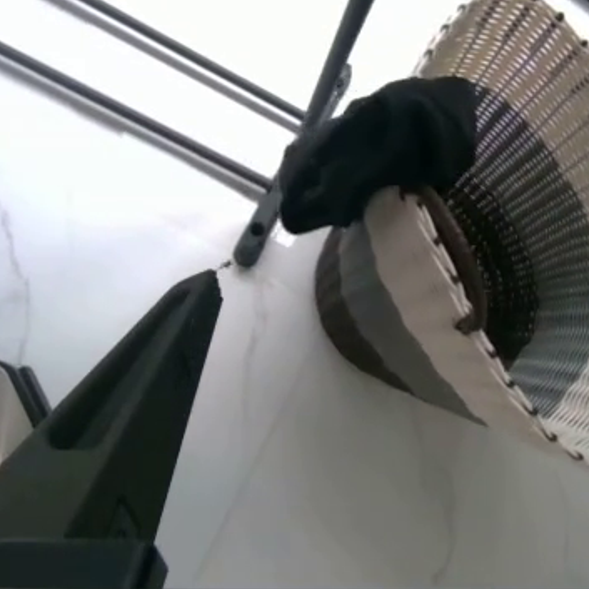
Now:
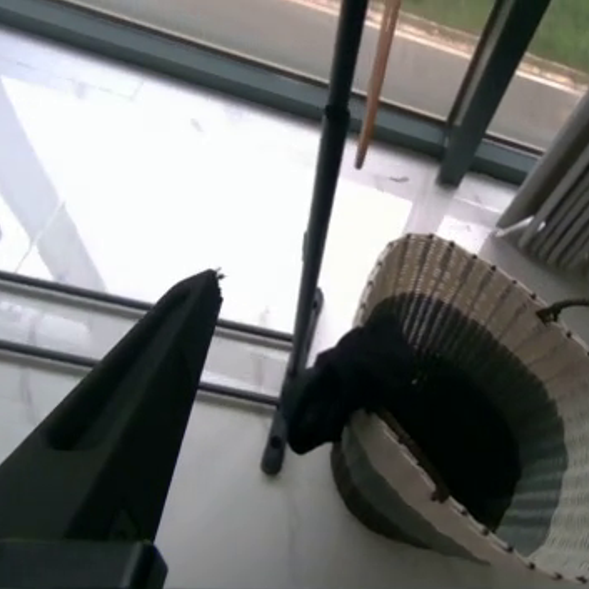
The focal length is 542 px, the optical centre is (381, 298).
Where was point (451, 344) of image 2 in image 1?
[497, 166]
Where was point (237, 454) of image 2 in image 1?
[209, 232]
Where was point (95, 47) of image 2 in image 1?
out of view
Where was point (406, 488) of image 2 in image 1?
[417, 308]
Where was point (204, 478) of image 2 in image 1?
[164, 250]
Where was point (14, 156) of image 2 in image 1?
out of view
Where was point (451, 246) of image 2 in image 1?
[557, 20]
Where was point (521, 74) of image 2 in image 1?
out of view
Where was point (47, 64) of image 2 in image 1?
out of view
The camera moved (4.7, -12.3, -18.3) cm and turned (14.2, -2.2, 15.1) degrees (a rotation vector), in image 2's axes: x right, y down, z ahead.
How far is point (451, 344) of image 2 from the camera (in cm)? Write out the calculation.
In image 1: (497, 166)
Lens distortion: small
Without the rotation = (497, 166) rotated by (-14.2, 2.2, -15.1) degrees = (494, 273)
Disparity in y = 273 - 344 = -71 px
Pixels from centre = 273 - 298 = -25 px
Depth = (focal length · move down - pixels from centre · move ahead) / disparity = (542 · (-12.3) - (-25) · (-18.3)) / (-71) = (-6666.6 - 457.5) / (-71) = -7124.1 / (-71) = 100.3 cm
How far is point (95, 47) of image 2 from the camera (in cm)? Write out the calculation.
In image 1: out of view, so can't triangulate
Depth by eye ≈ 137.8 cm
